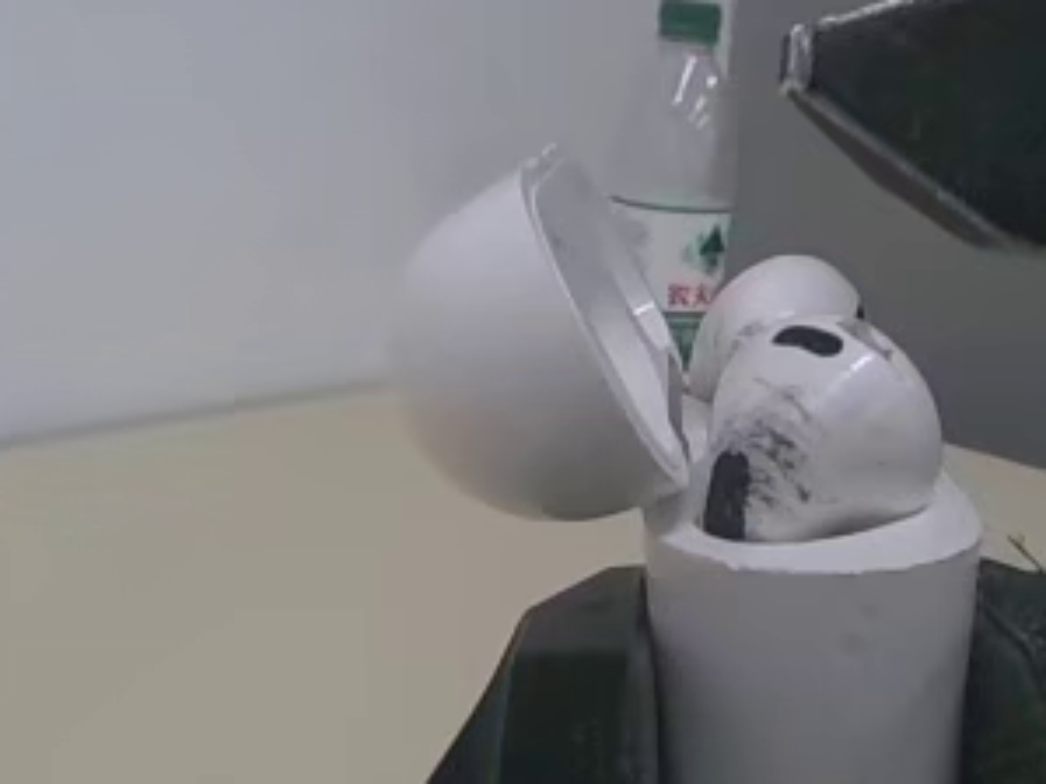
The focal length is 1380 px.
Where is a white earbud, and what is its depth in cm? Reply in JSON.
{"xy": [795, 285], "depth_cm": 8.7}
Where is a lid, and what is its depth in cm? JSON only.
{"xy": [536, 369], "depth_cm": 7.4}
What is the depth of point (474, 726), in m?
0.076
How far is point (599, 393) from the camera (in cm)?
7.4
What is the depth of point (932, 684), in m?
0.079
